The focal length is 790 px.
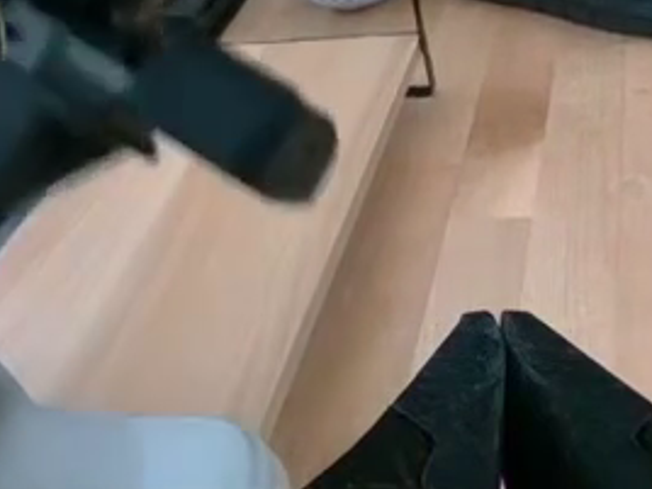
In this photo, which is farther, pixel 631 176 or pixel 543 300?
pixel 631 176

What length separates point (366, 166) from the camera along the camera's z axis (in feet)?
1.411

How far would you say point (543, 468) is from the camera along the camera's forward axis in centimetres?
7.7

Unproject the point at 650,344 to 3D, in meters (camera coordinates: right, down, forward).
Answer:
(0.149, 0.046, 0.348)

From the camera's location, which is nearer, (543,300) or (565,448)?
(565,448)

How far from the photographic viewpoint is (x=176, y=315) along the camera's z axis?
382 mm

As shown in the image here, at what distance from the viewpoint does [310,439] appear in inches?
14.41

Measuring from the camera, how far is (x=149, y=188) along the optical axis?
0.464m

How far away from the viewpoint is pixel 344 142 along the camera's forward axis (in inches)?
17.61

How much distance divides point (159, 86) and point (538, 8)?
45.6 centimetres

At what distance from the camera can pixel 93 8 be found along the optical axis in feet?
0.710

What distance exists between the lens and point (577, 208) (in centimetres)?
42.4

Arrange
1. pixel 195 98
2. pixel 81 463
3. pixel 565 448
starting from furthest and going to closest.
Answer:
1. pixel 81 463
2. pixel 195 98
3. pixel 565 448

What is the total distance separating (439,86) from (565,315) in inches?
9.12

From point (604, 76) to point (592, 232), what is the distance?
0.497 feet

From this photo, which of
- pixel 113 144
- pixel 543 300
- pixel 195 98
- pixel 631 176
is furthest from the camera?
pixel 631 176

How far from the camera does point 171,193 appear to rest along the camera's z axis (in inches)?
17.88

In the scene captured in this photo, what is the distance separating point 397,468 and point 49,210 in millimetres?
443

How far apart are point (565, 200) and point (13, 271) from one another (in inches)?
11.93

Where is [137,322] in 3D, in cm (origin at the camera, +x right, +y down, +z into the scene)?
(-8.8, 3.6, 38.7)

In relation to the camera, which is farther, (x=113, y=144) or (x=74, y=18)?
(x=113, y=144)

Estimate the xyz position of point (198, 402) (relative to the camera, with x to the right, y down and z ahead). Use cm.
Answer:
(-5.2, 6.6, 34.0)

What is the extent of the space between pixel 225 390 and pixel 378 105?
204 millimetres
